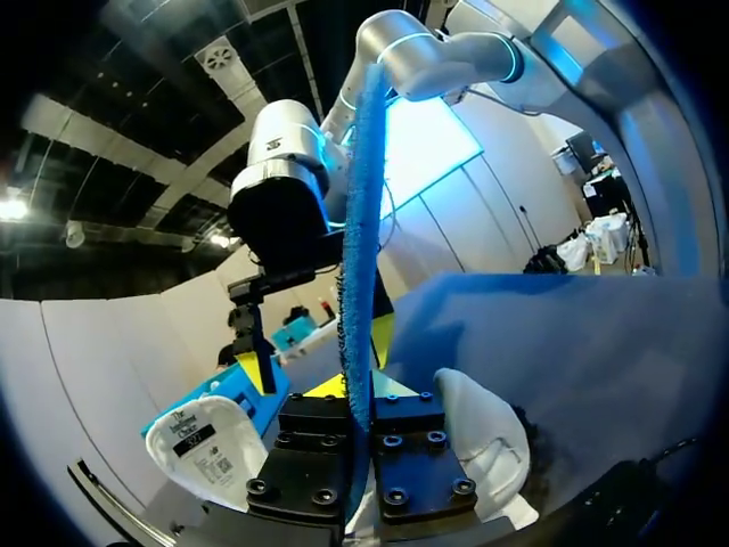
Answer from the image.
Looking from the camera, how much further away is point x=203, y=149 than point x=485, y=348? 10.2 feet.
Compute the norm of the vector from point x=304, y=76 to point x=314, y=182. 16.2 feet.
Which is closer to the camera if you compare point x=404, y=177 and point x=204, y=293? Point x=404, y=177.
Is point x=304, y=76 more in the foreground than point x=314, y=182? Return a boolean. False
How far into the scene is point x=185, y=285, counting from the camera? 7.1 feet.
